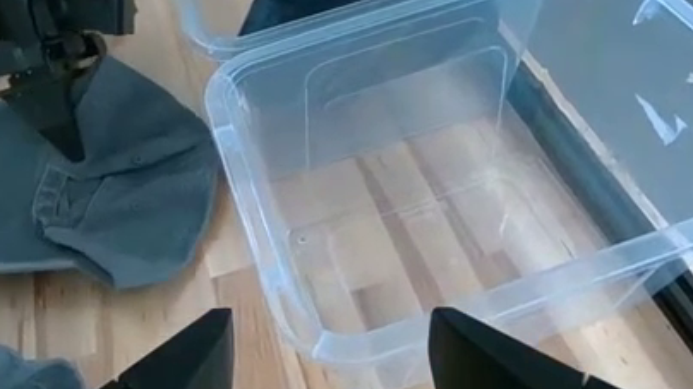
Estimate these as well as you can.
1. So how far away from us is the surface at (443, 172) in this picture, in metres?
0.452 m.
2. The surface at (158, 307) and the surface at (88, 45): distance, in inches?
7.7 in.
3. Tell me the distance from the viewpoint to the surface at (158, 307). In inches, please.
15.3 in.
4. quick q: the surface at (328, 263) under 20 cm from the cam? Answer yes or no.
No.
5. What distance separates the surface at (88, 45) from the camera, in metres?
0.388 m.
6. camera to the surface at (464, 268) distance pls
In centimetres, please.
40.2 cm.
